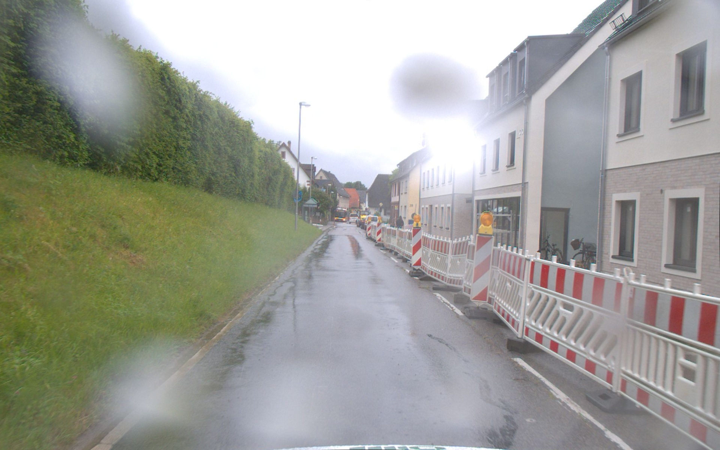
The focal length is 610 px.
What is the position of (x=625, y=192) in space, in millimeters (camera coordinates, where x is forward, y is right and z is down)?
(14625, 6272, -667)

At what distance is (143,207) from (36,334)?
24.4ft

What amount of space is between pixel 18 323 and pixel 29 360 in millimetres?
713

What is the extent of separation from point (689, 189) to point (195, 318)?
9.68 m

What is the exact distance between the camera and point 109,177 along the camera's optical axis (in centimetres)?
1343

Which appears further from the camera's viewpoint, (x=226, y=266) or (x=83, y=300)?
(x=226, y=266)

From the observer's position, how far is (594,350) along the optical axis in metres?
5.73

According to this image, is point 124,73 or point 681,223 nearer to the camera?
point 681,223

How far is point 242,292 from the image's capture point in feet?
35.4

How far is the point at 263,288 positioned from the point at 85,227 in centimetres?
500

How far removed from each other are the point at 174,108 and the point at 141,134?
4.42 metres

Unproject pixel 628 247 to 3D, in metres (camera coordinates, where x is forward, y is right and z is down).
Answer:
(15.05, 6.53, 0.62)

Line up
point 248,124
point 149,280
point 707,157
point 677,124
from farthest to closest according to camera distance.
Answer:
point 248,124 → point 677,124 → point 707,157 → point 149,280

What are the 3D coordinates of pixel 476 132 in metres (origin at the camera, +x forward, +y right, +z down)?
(37.02, 6.75, -5.18)

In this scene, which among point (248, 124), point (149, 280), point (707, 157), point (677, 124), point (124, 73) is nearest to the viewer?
point (149, 280)

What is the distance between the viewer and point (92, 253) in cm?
773

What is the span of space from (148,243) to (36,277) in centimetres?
421

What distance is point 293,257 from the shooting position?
22015 millimetres

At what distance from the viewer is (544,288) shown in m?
6.94

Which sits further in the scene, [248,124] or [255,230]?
[248,124]

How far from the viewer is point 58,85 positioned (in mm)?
12428

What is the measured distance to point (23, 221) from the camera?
23.4ft

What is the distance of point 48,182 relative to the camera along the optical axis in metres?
8.81
